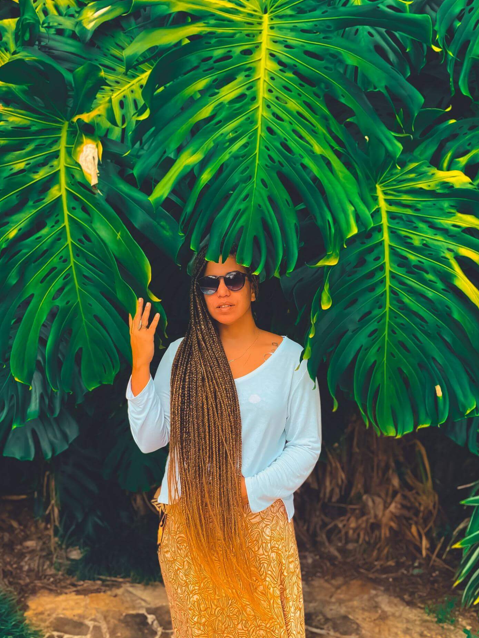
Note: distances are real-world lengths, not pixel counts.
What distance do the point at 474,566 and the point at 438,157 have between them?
6.71 feet

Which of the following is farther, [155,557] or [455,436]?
[155,557]

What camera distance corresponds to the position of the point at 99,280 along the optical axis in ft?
6.06

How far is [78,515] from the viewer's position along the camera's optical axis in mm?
3209

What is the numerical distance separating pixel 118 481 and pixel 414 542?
156 centimetres

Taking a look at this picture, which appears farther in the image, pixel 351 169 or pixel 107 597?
pixel 107 597

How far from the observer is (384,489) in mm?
3389

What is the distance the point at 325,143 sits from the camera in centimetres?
168

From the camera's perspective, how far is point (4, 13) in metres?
2.47

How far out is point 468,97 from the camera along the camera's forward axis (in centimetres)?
224

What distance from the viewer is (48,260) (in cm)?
182

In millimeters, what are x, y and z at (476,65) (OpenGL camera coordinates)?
(733, 784, -2077)

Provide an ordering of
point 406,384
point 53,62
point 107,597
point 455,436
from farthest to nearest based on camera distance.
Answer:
point 107,597 > point 455,436 > point 406,384 > point 53,62

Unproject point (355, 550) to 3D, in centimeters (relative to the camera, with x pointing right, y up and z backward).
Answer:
(60, -119, -345)

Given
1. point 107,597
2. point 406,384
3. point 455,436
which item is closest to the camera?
point 406,384

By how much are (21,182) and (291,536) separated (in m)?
1.26

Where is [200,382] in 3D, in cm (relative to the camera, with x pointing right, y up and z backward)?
(-11, -17, -186)

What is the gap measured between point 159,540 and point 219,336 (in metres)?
0.64

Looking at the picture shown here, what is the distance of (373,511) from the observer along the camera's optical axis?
3403 millimetres

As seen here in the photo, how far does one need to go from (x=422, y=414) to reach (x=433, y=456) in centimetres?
161

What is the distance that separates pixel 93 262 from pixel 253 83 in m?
0.64

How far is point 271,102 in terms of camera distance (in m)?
1.69

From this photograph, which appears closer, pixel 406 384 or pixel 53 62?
pixel 53 62
